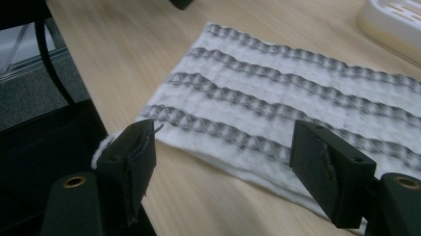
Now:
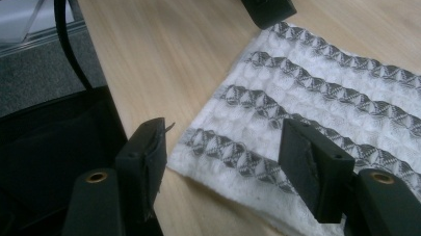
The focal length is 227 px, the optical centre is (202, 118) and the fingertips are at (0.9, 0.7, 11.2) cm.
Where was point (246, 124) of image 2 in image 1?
[186, 97]
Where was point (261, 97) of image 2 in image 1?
[197, 77]
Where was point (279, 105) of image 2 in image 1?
[211, 82]
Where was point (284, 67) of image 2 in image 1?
[216, 56]
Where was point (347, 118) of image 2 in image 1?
[263, 87]
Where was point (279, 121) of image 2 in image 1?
[213, 94]
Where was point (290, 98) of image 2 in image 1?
[221, 77]
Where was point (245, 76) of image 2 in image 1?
[187, 65]
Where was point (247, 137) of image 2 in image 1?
[187, 105]
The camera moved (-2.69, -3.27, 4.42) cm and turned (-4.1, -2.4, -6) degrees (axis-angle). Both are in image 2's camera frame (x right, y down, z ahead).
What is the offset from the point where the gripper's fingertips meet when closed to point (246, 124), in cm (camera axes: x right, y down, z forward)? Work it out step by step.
Match in image 1: (186, 97)
Lens distortion: small
With the camera's turn undone = (186, 97) rotated by (4.1, 2.4, 6) degrees = (199, 79)
Parallax in x = 199 − 246 = -47 px
Pixels from centre = 199 − 202 = -3 px
Depth = (focal length × move right − pixels from centre × move ahead) ÷ parallax = (227 × (-2.69) − (-3) × 4.42) ÷ (-47) = (-610.63 − (-13.26)) ÷ (-47) = -597.37 ÷ (-47) = 12.7 cm
Right of the camera = (x − centre x) × depth ÷ focal length = (246 − 202) × 12.7 ÷ 227 = 2.5 cm
Down from the camera = (y − centre y) × depth ÷ focal length = (124 − 118) × 12.7 ÷ 227 = 0.3 cm
Offset = (right, down, depth) − fingertips = (2.5, 0.3, 12.7) − (0.9, 0.7, 11.2) = (1.6, -0.4, 1.5) cm
Between the fingers? maybe
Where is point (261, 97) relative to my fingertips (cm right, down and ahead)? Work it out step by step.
Match in image 1: (197, 77)
Lens distortion: small
With the camera's turn undone = (197, 77) rotated by (4.1, 2.4, 6) degrees = (212, 60)
Parallax in x = 212 − 261 = -49 px
Pixels from centre = 212 − 202 = 10 px
Depth = (focal length × move right − pixels from centre × move ahead) ÷ parallax = (227 × (-2.69) − 10 × 4.42) ÷ (-49) = (-610.63 − 44.2) ÷ (-49) = -654.83 ÷ (-49) = 13.4 cm
Right of the camera = (x − centre x) × depth ÷ focal length = (261 − 202) × 13.4 ÷ 227 = 3.5 cm
Down from the camera = (y − centre y) × depth ÷ focal length = (97 − 118) × 13.4 ÷ 227 = -1.2 cm
Offset = (right, down, depth) − fingertips = (3.5, -1.2, 13.4) − (0.9, 0.7, 11.2) = (2.6, -1.9, 2.2) cm
Between the fingers? no
